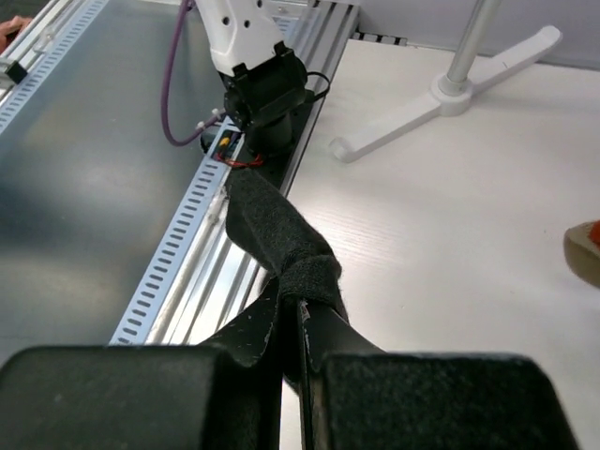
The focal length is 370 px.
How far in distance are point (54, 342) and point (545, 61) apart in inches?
29.17

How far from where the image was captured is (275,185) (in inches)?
18.34

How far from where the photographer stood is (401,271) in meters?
0.409

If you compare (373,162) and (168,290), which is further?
(373,162)

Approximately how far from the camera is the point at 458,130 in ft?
1.584

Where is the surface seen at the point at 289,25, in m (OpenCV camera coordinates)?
(-0.018, -0.334, 0.603)

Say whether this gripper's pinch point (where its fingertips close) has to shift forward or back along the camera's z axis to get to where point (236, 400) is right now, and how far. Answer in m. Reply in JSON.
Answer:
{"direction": "back", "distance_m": 0.112}

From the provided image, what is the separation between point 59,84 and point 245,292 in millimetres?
492

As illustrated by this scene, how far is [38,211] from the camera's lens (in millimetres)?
493

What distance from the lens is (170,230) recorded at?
46.1 centimetres

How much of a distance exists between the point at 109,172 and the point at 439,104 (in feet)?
1.510

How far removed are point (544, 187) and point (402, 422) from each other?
49.8 centimetres

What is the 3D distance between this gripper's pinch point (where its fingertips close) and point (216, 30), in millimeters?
285

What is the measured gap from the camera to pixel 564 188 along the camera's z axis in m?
0.431

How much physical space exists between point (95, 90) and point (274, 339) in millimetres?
648

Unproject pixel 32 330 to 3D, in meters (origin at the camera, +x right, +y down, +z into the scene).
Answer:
(-0.311, 0.119, 0.422)

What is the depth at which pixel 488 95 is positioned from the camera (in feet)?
1.649

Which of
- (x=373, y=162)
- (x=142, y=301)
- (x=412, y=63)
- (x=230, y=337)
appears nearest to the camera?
(x=230, y=337)

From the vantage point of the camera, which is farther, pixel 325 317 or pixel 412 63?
pixel 412 63

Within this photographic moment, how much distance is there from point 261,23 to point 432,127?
266 mm

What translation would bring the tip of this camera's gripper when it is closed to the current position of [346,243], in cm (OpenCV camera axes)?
(5.8, -0.2, 28.2)

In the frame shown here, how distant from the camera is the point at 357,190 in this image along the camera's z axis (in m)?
0.459

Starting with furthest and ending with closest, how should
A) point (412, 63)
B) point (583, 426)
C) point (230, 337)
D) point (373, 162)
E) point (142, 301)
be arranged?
1. point (412, 63)
2. point (373, 162)
3. point (142, 301)
4. point (583, 426)
5. point (230, 337)

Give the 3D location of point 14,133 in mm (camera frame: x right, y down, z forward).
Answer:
(-442, -146, 563)

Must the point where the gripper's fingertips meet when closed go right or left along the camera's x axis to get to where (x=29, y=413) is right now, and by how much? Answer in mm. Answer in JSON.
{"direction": "left", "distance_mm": 19}

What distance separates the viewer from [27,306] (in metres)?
0.435

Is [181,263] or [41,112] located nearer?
[181,263]
